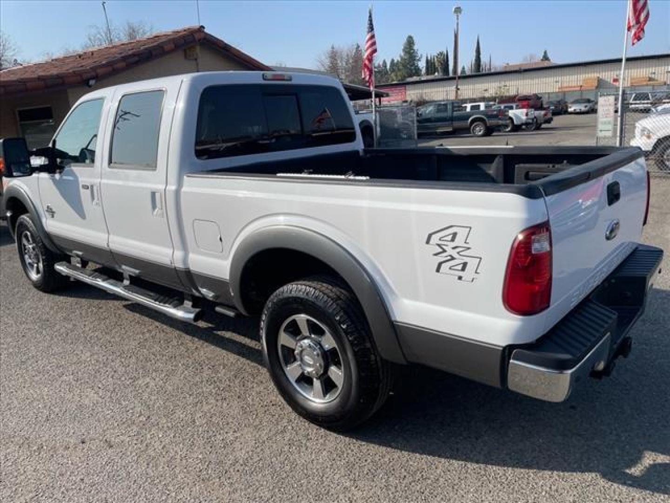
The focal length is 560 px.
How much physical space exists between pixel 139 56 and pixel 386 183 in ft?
40.8

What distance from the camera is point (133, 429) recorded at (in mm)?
3365

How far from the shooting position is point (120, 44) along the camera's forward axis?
16.2 meters

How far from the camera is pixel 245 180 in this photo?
323 cm

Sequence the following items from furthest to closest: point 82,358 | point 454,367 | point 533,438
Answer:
point 82,358
point 533,438
point 454,367

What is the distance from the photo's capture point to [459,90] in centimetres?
7156

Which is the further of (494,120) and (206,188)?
(494,120)

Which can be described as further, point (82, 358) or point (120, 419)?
point (82, 358)

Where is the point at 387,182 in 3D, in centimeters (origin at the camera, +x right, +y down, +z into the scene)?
(25, -33, 262)

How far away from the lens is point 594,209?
2.74 metres

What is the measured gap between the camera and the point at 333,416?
310 cm

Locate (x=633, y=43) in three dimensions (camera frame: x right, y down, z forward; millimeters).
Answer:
(6531, -4553, 12195)

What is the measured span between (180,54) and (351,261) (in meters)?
13.8

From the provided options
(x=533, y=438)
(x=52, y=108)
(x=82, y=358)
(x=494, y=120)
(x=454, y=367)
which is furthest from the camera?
(x=494, y=120)

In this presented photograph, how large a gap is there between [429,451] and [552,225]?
1433mm

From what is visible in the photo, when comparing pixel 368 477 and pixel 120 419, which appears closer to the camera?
pixel 368 477

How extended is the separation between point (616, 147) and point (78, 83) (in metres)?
11.8

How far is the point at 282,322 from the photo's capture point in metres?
3.28

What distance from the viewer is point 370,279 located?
8.95ft

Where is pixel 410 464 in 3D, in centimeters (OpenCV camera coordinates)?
(39, 111, 290)

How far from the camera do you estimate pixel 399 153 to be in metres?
4.73

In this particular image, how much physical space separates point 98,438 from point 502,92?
71.2 meters

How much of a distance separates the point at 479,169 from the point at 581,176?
74.7 inches
